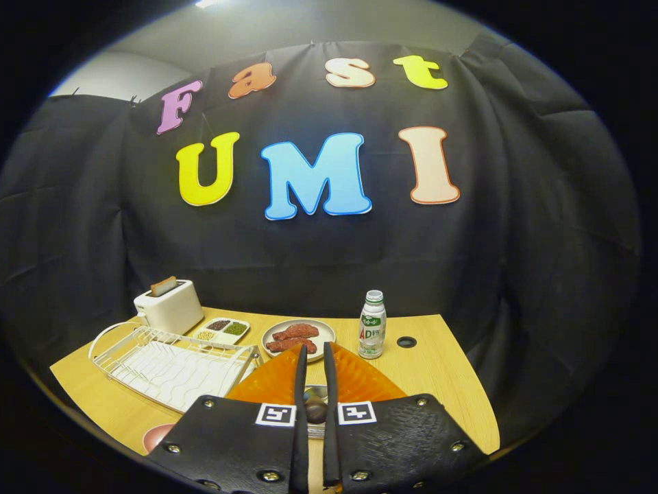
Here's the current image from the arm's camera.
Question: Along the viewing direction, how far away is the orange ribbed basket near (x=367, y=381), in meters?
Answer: 0.087 m

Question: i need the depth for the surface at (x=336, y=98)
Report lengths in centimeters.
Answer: 62.1 cm

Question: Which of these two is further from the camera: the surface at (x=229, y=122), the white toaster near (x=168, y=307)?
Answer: the surface at (x=229, y=122)

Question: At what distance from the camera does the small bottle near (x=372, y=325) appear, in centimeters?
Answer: 44.7 cm

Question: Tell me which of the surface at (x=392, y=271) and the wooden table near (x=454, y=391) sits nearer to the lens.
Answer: the wooden table near (x=454, y=391)

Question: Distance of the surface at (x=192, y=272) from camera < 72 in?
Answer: yes

